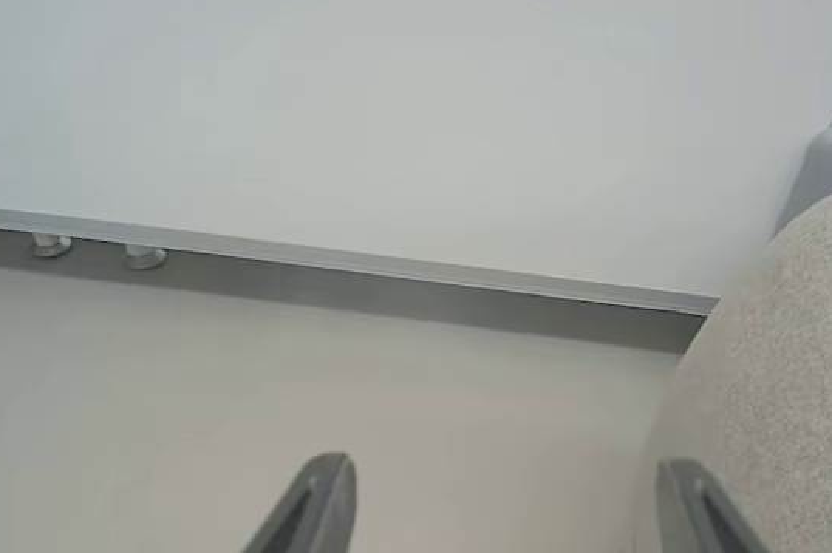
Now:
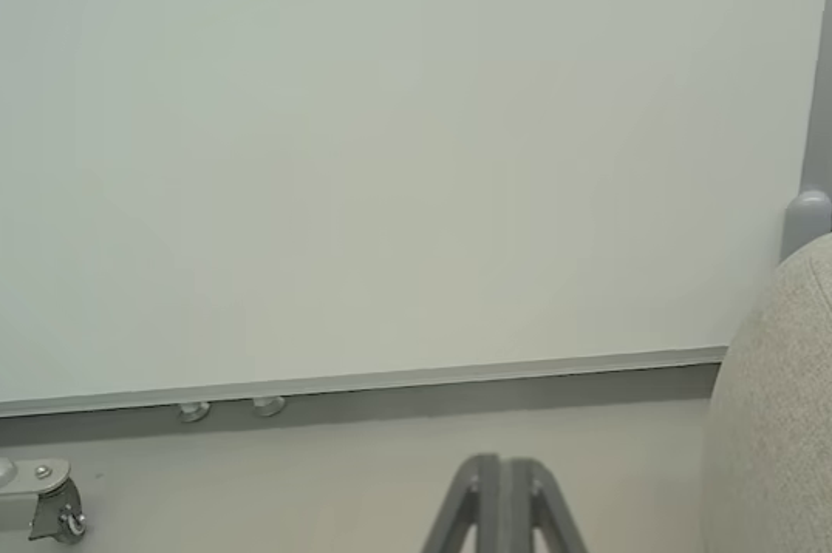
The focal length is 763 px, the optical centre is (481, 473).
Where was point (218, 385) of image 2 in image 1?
[85, 220]
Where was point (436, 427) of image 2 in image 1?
[349, 325]
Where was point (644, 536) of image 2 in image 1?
[557, 504]
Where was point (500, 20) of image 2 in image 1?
out of view
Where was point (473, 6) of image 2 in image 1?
out of view
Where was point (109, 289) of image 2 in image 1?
out of view
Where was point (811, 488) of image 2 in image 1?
[820, 547]
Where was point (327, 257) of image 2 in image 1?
[231, 77]
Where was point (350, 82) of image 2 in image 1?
out of view
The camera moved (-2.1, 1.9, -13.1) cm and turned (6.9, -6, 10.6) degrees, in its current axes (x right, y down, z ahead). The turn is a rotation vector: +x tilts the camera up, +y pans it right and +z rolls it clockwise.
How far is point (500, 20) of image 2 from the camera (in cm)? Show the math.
In image 1: out of view, so can't triangulate
Estimated depth ≈ 60.8 cm
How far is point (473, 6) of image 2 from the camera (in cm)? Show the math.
In image 1: out of view, so can't triangulate
Estimated depth ≈ 60.3 cm
